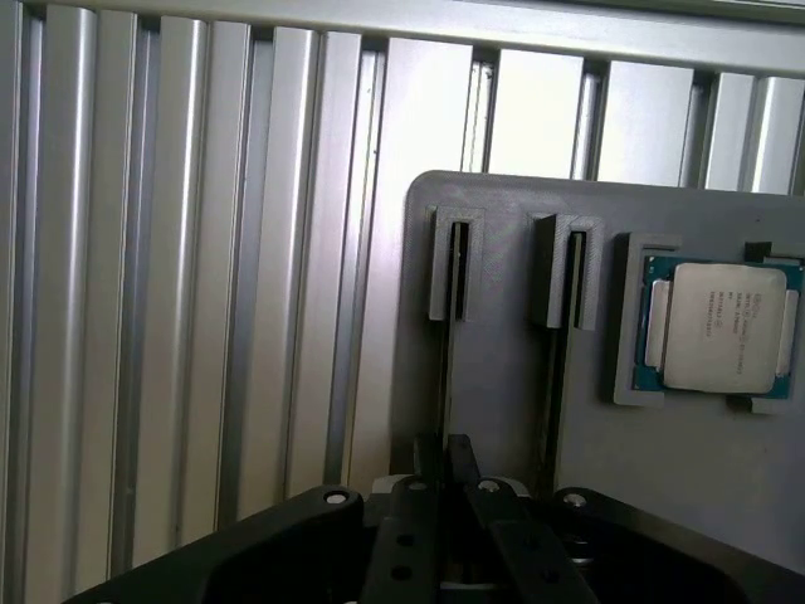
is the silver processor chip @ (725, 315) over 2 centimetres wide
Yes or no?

Yes

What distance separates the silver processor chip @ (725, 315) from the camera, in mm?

160 millimetres

